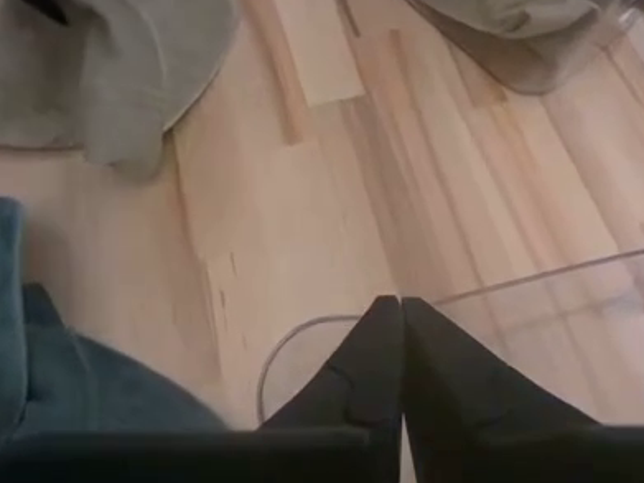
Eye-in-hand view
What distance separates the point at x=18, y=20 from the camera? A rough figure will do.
approximately 13 in
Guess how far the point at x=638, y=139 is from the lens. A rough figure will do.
approximately 14 in
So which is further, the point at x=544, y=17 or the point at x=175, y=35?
the point at x=175, y=35
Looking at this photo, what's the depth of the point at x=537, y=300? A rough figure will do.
approximately 13 in
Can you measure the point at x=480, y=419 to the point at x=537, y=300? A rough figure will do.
approximately 11 in
